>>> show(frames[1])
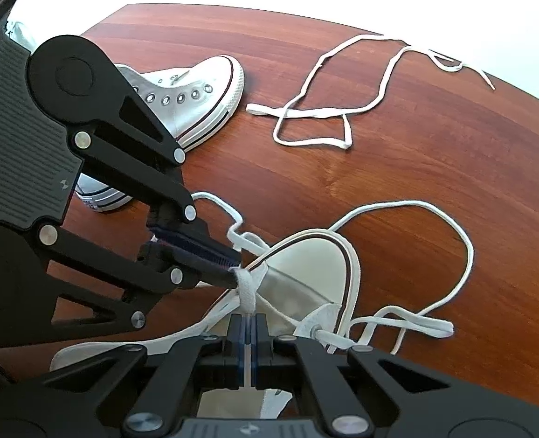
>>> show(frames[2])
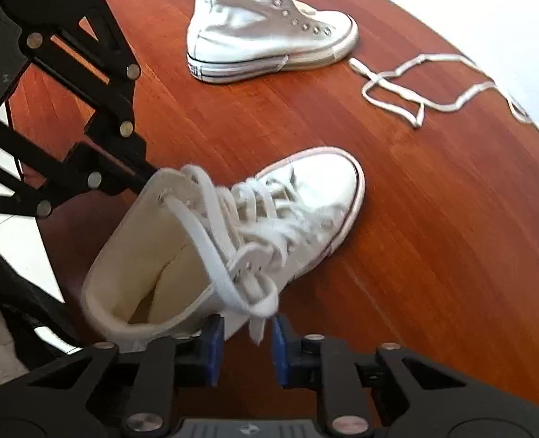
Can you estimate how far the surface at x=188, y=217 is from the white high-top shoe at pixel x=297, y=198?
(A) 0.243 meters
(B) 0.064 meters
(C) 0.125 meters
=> (C) 0.125 meters
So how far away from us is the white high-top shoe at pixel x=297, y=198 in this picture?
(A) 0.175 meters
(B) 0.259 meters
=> (B) 0.259 meters
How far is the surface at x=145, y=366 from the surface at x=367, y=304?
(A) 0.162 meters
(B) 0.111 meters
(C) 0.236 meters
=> (C) 0.236 meters
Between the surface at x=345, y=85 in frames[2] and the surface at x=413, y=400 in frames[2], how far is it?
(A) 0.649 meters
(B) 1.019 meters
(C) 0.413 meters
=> (C) 0.413 meters
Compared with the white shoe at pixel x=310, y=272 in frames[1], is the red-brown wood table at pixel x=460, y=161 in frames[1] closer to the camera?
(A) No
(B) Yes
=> (A) No
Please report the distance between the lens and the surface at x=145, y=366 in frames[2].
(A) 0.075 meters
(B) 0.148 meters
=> (A) 0.075 meters
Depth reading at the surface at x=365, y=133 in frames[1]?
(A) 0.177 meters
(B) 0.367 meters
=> (B) 0.367 meters
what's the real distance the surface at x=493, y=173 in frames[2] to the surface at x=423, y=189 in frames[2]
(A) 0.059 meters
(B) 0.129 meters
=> (B) 0.129 meters
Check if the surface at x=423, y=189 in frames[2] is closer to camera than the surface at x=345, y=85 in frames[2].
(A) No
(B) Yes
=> (B) Yes
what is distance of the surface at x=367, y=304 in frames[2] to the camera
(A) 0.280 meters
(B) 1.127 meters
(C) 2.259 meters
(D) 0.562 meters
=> (A) 0.280 meters
